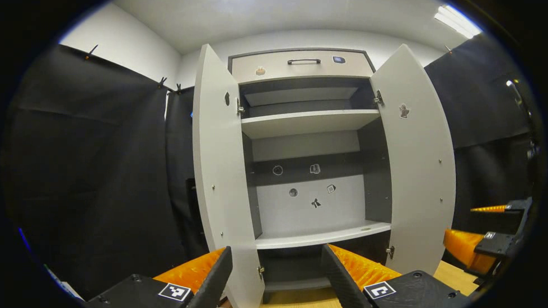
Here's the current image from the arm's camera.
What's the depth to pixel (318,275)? Pixel (318,275) sits about 480 millimeters away.
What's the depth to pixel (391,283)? Pixel (391,283) sits about 54 millimeters away.
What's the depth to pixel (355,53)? Pixel (355,53) sits about 575 millimeters away.
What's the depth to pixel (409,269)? Pixel (409,269) sits about 291 millimeters away.
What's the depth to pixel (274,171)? Pixel (274,171) sits about 685 millimeters away.
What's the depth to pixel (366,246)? Pixel (366,246) sits about 579 millimeters away.
